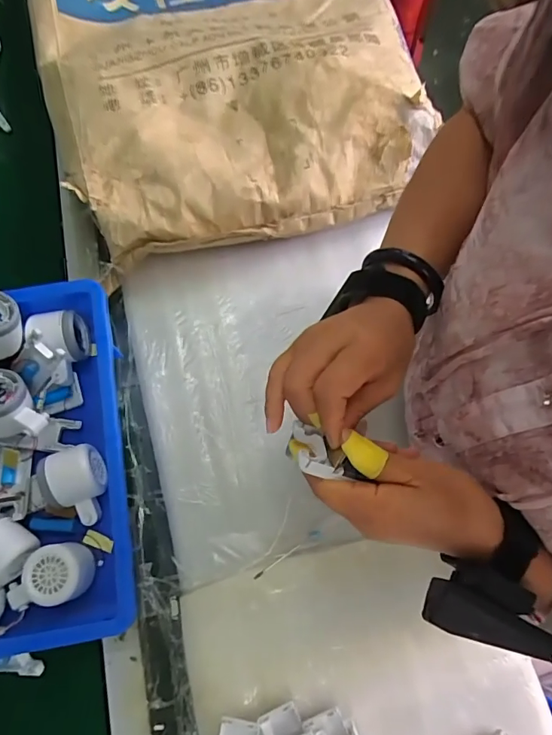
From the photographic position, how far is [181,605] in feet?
1.520

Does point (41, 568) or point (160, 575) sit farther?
point (160, 575)

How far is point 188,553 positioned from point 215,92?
1.752 feet

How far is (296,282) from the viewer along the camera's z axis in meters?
0.595

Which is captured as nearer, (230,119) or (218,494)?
(218,494)

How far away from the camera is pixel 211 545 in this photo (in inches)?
19.07

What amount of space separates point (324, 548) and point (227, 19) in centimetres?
67.9

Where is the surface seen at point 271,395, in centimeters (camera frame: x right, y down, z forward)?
(-0.4, 2.3, 31.6)

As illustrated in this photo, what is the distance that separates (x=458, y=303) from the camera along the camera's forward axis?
30.5 cm

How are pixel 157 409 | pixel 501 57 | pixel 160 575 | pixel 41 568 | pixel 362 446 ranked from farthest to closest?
pixel 157 409 > pixel 160 575 > pixel 41 568 > pixel 501 57 > pixel 362 446

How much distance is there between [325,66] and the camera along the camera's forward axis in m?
0.563

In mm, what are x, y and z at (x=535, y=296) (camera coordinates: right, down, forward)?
(147, -38, 268)

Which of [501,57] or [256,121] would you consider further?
[256,121]

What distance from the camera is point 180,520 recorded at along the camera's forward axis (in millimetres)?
494

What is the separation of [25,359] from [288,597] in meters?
0.382

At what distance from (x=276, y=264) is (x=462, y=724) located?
21.66 inches

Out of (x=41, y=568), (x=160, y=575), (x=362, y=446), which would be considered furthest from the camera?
(x=160, y=575)

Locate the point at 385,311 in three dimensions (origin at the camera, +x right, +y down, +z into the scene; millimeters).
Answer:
(74, -34, 318)

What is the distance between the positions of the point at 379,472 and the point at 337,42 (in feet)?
1.780

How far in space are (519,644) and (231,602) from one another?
0.296 meters

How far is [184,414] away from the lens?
531 mm

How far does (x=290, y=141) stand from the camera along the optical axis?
557 mm

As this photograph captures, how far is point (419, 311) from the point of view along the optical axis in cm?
33.9
